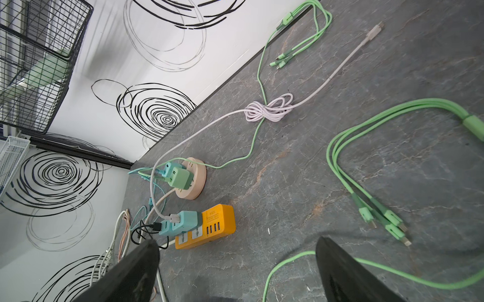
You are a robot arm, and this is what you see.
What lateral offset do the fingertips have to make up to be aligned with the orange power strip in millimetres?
Left 32 millimeters.
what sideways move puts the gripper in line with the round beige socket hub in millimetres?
Left 107 millimeters.
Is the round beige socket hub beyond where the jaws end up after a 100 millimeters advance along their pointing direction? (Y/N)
Y.
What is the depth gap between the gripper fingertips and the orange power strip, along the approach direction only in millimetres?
156 millimeters.
